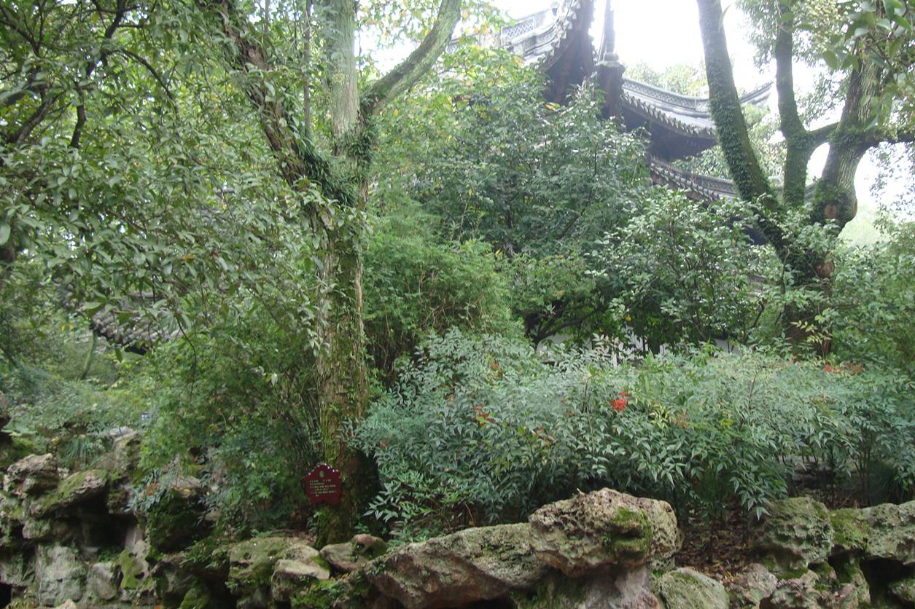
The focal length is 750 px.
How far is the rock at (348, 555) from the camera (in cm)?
429.3
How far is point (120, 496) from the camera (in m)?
7.145
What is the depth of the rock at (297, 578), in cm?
409.4
